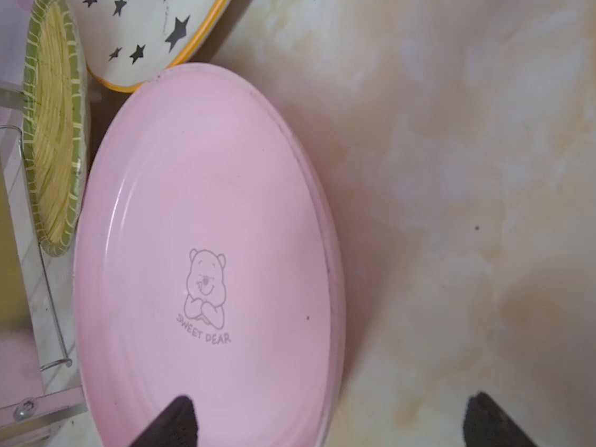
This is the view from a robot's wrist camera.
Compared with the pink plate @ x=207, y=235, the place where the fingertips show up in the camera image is lower.
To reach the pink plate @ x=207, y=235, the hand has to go left.
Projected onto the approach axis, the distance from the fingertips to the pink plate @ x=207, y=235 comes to 9.3 centimeters.
